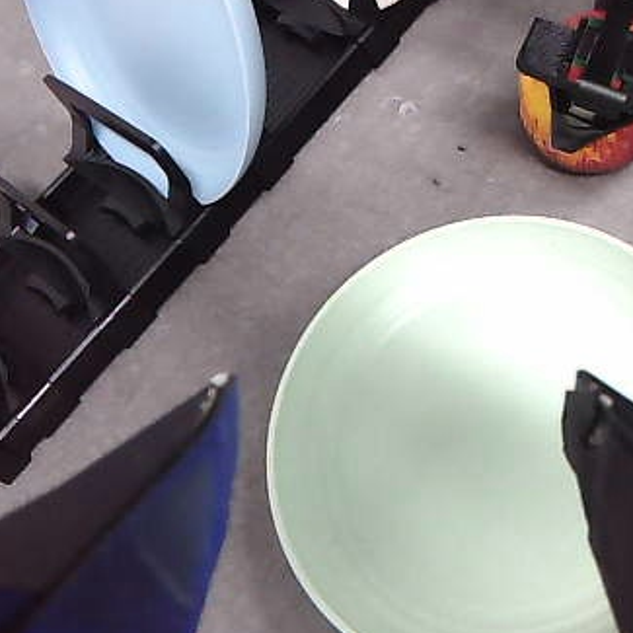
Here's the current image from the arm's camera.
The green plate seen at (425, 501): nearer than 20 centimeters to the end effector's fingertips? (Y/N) N
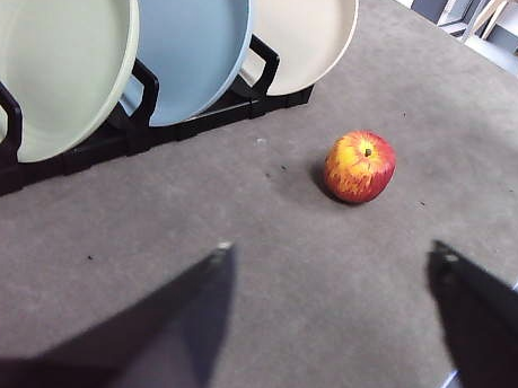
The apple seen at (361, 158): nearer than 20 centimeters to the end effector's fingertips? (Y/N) N
